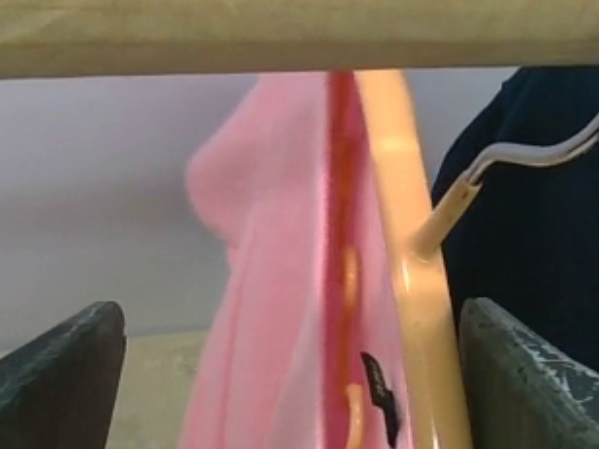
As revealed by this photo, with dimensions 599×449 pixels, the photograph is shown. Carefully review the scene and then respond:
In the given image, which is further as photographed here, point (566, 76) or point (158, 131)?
point (158, 131)

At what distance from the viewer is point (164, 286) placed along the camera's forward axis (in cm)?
65.2

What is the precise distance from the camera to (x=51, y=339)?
0.124 metres

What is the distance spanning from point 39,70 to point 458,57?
0.160 ft

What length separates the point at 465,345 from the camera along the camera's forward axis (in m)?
0.133

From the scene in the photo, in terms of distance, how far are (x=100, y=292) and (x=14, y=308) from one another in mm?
71

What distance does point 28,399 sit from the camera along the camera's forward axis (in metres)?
0.102

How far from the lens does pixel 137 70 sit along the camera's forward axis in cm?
8.7

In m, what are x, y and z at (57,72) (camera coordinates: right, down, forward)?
(-0.027, -0.017, 0.085)

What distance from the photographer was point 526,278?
0.394 metres

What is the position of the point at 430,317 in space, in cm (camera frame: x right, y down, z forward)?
(2.4, 1.7, 13.6)

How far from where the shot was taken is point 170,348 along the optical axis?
2.252ft

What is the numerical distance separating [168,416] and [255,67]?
1.951 feet

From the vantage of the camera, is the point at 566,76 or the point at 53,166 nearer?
the point at 566,76

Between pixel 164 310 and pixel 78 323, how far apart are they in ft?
1.818

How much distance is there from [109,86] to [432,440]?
410mm

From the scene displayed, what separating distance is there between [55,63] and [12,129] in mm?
452

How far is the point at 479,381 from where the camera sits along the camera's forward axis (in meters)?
0.124

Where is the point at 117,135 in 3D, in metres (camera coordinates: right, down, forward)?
(-0.124, -0.061, 0.521)

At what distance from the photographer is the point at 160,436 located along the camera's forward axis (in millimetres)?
634
